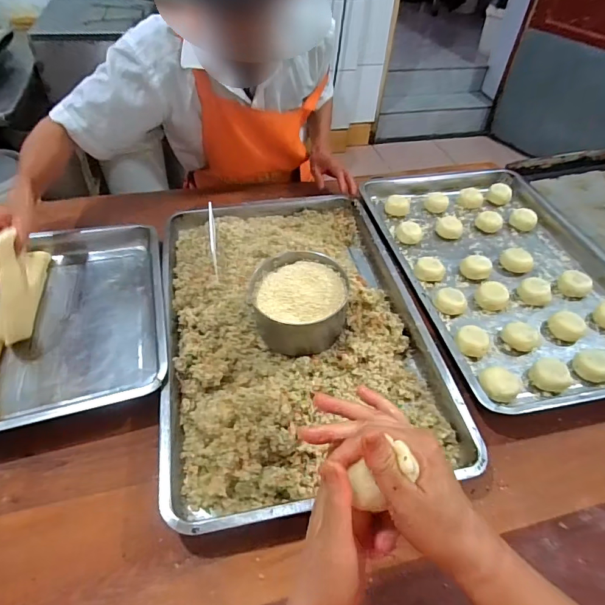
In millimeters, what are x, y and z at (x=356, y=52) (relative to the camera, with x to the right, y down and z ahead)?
(270, -1241, 2132)

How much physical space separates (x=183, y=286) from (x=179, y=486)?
12.62 inches

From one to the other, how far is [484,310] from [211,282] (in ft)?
1.561

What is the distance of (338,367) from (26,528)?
422 mm

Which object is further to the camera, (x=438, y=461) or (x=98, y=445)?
(x=98, y=445)

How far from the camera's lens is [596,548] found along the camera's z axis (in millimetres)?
505

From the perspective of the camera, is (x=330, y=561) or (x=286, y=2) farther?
(x=286, y=2)

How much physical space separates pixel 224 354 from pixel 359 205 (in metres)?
0.437

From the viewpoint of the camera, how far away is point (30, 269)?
71.7cm

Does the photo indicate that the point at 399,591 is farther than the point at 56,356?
No

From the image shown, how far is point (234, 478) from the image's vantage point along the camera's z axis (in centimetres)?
50.5

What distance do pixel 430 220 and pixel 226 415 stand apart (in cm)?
63.6

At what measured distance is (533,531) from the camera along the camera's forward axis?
52.2 cm

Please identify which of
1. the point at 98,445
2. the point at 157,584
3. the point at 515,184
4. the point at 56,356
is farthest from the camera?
the point at 515,184

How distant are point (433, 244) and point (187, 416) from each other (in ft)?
1.963

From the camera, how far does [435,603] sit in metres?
0.455

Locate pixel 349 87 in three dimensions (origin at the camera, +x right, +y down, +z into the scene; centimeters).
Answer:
(26.9, -124.1, 248.3)

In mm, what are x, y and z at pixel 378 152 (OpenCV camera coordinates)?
(475, -933, 2671)

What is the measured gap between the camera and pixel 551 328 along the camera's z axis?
0.728 m

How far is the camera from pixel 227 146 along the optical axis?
91.2 cm

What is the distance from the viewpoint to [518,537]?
516 mm

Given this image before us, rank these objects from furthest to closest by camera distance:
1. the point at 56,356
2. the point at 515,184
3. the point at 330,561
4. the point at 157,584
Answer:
the point at 515,184 → the point at 56,356 → the point at 157,584 → the point at 330,561

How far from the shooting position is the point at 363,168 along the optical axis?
2800mm
